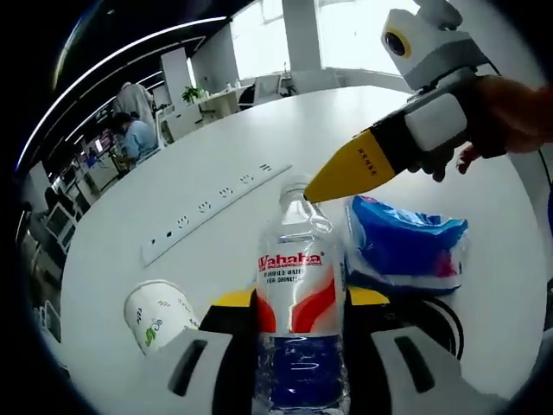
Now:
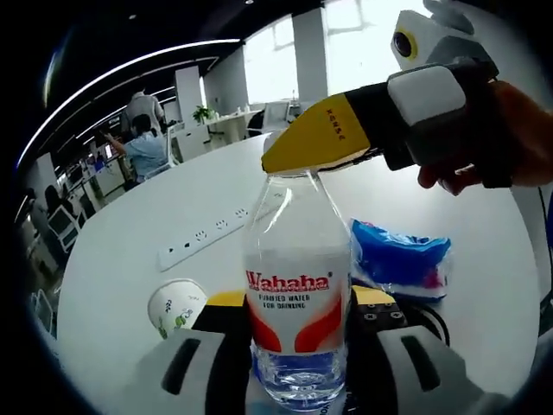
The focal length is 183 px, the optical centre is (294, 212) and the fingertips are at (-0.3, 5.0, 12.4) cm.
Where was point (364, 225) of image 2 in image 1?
[366, 201]
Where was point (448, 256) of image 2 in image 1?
[464, 240]
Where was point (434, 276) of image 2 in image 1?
[447, 262]
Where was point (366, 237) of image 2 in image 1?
[370, 217]
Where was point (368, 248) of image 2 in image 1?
[373, 231]
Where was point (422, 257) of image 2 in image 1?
[434, 240]
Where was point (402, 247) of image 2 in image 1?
[413, 229]
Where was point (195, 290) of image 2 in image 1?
[169, 294]
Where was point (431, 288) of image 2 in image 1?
[444, 277]
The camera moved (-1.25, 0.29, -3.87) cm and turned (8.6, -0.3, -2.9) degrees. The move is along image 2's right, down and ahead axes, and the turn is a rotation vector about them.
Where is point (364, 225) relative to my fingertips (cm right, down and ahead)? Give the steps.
Match in image 1: (366, 201)
Lens distortion: small
Without the rotation = (366, 201) rotated by (-8.6, 0.3, 2.9) degrees = (367, 232)
Shift in y = 232 - 225 = 7 px, too small to triangulate
Depth: about 18.4 cm
Right of the camera: about 7.4 cm
Down from the camera: about 1.3 cm
Offset = (right, down, depth) - fingertips = (7.4, 1.3, 18.4) - (-0.3, 5.0, 12.4) = (7.7, -3.7, 6.0) cm
Between the fingers? no
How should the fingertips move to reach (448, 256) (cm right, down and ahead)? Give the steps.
Match in image 1: (464, 240)
Lens distortion: too large to triangulate
Depth: about 19.2 cm
Right of the camera: about 22.7 cm
Down from the camera: about 6.4 cm
Offset = (right, down, depth) - fingertips = (22.7, 6.4, 19.2) - (-0.3, 5.0, 12.4) = (23.0, 1.4, 6.8) cm
Between the fingers? no
